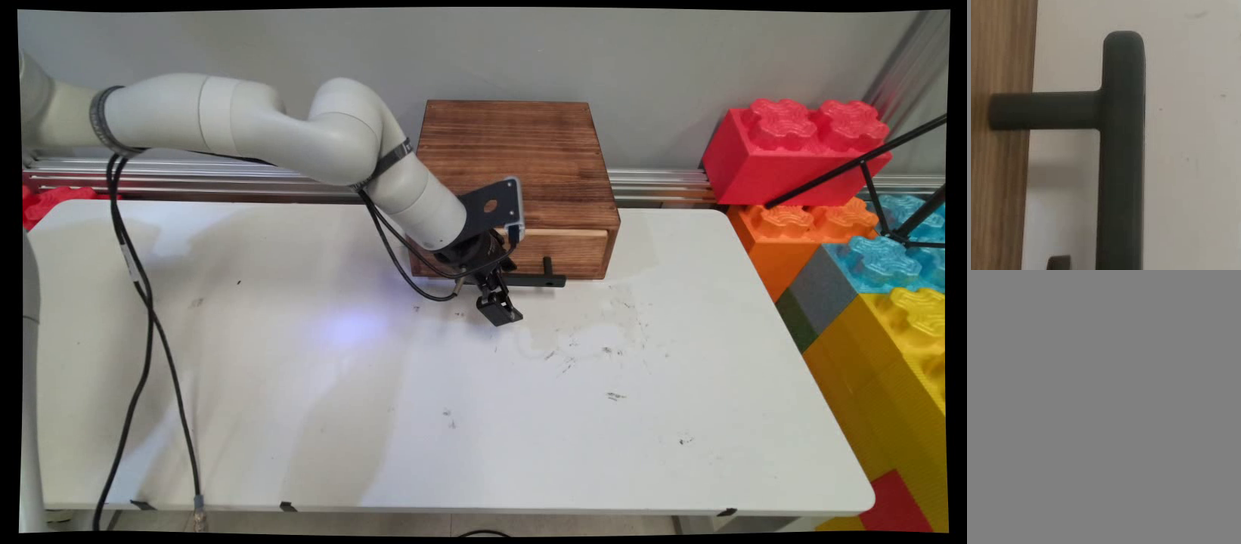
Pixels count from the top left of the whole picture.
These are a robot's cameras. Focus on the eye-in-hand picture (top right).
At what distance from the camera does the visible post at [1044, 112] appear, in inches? Approx. 8.2 in
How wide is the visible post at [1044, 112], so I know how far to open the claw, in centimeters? Approx. 1.3 cm
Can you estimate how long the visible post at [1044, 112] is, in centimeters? Approx. 4.0 cm
